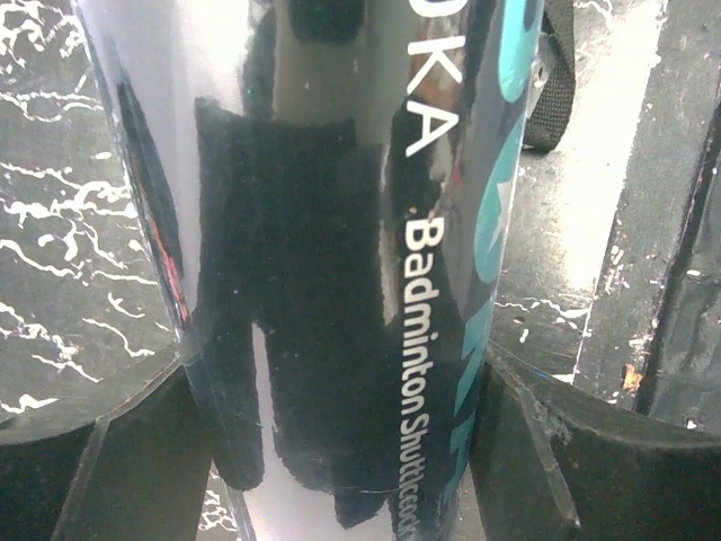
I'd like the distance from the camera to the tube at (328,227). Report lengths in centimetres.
6.0 centimetres
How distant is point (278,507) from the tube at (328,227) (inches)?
2.6 inches
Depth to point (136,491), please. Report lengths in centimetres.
5.3 centimetres
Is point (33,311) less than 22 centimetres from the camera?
no
